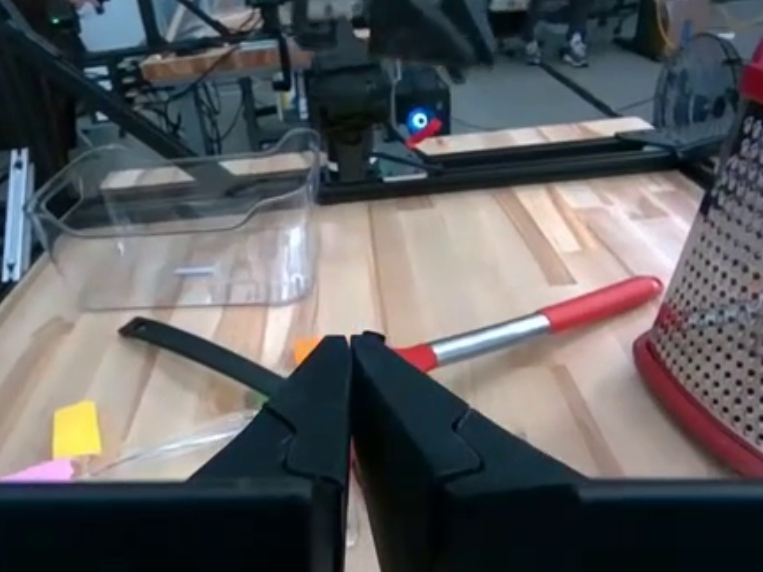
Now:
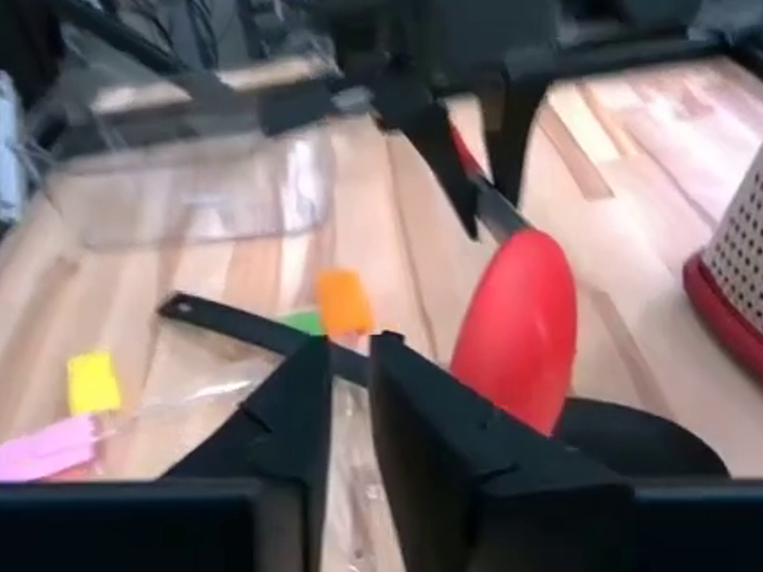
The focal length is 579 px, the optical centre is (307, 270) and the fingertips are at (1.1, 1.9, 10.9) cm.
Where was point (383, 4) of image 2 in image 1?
[374, 107]
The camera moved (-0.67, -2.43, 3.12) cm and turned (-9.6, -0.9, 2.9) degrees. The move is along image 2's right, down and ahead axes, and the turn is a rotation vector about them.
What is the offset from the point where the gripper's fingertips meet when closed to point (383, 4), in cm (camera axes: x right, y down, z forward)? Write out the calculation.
Match in image 1: (374, 107)
Lens distortion: too large to triangulate
Depth by eye: about 24.2 cm
Right of the camera = (x - centre x) * depth / focal length = (383 - 307) * 24.2 / 579 = 3.2 cm
Down from the camera = (y - centre y) * depth / focal length = (4 - 270) * 24.2 / 579 = -11.1 cm
From the fingertips = (right, down, depth) - fingertips = (3.2, -11.1, 24.2) - (1.1, 1.9, 10.9) = (2.1, -13.0, 13.3) cm
Would closing now pinch that exact spot? no
